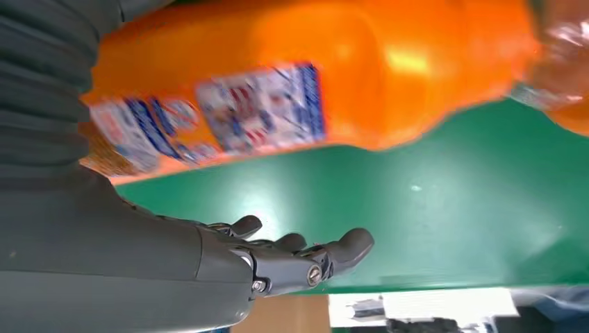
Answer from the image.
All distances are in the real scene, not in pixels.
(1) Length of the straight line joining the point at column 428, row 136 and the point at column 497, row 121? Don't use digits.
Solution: fifty-one millimetres
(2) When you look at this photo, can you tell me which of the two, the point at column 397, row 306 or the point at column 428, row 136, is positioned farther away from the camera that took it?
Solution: the point at column 397, row 306
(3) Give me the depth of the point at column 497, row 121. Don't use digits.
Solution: two hundred thirty-four millimetres
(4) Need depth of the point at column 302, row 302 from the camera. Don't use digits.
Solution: six hundred thirty-two millimetres
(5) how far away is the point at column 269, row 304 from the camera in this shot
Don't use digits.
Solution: six hundred thirty-one millimetres
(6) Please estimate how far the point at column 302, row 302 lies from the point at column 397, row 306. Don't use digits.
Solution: two hundred two millimetres
